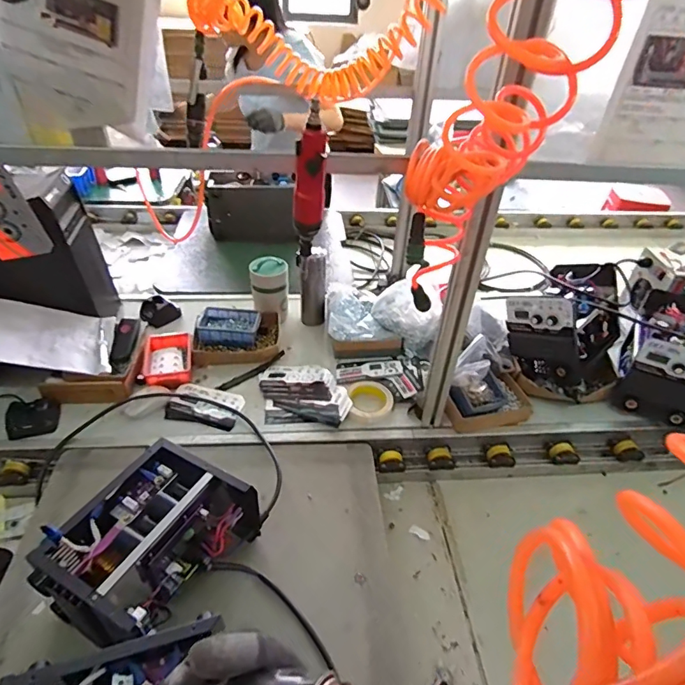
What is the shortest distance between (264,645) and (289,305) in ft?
3.47

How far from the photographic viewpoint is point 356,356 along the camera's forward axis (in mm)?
1110

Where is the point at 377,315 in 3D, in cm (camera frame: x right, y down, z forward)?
(8.7, -6.7, 114.4)

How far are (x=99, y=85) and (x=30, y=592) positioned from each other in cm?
70.9

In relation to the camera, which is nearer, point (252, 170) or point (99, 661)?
point (99, 661)

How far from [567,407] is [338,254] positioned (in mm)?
852

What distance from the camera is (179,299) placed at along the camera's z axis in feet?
4.22

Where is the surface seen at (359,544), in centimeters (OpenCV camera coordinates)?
(2.9, 34.2, 78.6)

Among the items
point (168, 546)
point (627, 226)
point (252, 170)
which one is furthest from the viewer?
point (627, 226)

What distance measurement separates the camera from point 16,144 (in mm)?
570

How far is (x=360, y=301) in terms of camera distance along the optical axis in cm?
119.4

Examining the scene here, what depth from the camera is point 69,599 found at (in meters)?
0.56

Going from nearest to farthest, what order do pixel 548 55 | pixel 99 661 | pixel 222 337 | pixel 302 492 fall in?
1. pixel 548 55
2. pixel 99 661
3. pixel 302 492
4. pixel 222 337

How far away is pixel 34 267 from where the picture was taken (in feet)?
3.49

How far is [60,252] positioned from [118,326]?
0.688ft

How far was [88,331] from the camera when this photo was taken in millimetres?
1049

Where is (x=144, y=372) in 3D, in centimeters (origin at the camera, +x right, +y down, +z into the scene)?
(-43.4, 6.5, 101.6)

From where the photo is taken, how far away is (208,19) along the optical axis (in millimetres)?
927

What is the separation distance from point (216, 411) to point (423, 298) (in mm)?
489

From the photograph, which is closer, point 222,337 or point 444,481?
point 444,481

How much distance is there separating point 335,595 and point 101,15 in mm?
823

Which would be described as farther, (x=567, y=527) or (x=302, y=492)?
(x=302, y=492)

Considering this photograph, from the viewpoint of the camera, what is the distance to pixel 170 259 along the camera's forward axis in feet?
4.91
